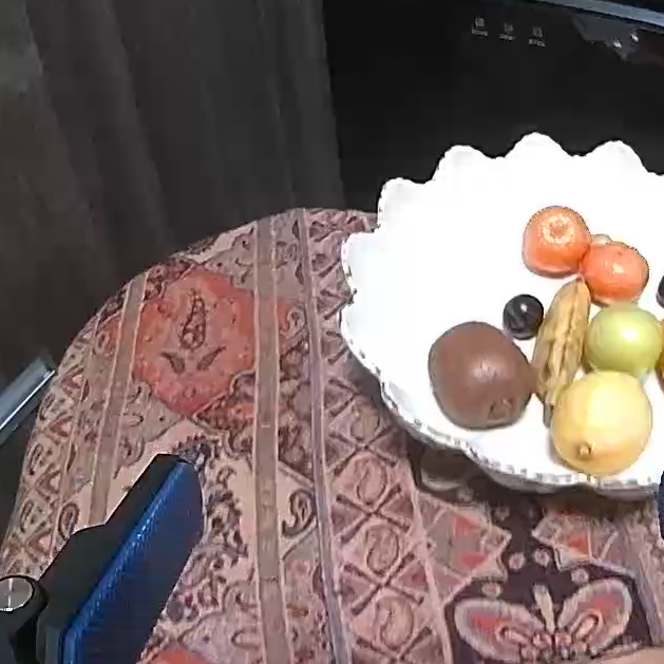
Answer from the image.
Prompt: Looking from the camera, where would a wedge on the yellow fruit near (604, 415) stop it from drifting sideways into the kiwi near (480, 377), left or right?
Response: Left.

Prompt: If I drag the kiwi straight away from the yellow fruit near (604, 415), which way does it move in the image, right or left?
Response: Left.

